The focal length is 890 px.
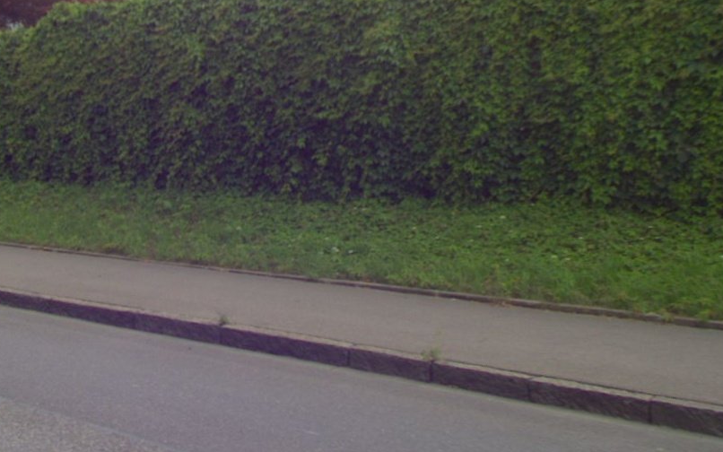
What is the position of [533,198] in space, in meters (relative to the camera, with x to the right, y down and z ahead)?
(1.92, -0.34, 11.12)

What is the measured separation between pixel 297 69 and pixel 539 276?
4679 millimetres

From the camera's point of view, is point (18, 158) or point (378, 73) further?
point (18, 158)

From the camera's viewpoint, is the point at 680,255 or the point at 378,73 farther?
the point at 378,73

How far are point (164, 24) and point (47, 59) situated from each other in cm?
279

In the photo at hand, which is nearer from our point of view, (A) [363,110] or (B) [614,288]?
(B) [614,288]

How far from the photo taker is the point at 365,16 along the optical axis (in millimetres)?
11759

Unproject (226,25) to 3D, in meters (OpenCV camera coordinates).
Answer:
(-1.95, -2.84, 12.88)

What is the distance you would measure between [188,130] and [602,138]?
589cm

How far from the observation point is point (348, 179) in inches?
471

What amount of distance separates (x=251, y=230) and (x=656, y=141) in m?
4.68

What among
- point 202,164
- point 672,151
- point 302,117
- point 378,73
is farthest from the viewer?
point 202,164

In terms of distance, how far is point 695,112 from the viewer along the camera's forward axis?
1020 cm

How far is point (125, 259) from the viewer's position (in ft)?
36.8

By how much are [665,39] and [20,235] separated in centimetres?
878

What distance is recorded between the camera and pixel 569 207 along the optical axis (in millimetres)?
10784

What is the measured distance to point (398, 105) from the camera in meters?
11.7

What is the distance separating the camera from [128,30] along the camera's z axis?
13.8 metres

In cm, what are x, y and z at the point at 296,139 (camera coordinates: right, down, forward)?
(-89, -114, 1231)

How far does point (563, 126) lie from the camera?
35.5 ft

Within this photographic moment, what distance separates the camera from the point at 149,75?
44.8ft

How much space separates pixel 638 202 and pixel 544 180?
992mm

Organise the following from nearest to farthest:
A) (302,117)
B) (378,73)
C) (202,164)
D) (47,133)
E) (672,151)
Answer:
(672,151), (378,73), (302,117), (202,164), (47,133)
